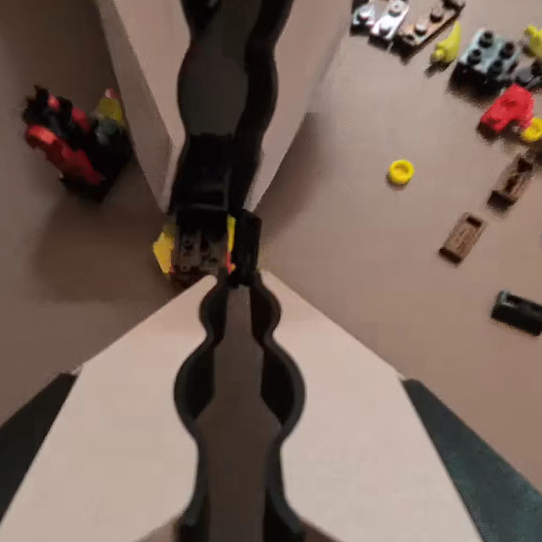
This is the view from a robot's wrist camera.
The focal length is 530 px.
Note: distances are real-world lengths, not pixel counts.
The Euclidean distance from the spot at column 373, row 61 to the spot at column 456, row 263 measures 8.0 centimeters.
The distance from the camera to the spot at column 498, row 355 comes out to 17.1 centimeters.
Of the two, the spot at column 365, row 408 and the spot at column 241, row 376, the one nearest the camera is the spot at column 365, row 408.
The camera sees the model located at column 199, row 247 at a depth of 16.5 centimeters.
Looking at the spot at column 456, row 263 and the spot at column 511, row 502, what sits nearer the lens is the spot at column 511, row 502.
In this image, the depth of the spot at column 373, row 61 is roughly 20.4 centimeters.
